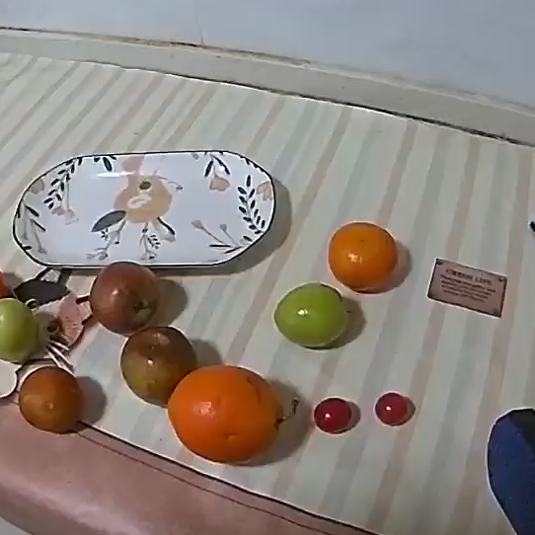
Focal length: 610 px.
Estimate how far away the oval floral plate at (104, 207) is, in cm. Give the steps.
Physical size ≈ 28.2 cm
Edge pixels: (14, 212), (274, 208)
Size in the image = √((274 - 14)² + (212 - 208)²) = 260 px
Depth = focal length × physical size / size in the image = 610 × 28.2 / 260 = 66.2 cm
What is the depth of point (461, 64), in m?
0.655
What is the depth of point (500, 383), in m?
0.491
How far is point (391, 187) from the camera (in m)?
0.651
